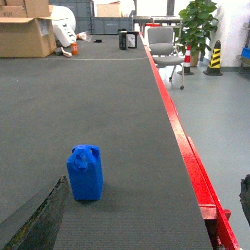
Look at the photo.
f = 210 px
Left or right of the gripper: the red border strip near (187, 151)? Right
Measured only along the gripper's pointing direction, how far away from the fingertips is the red border strip near (187, 151)? 12.6 inches
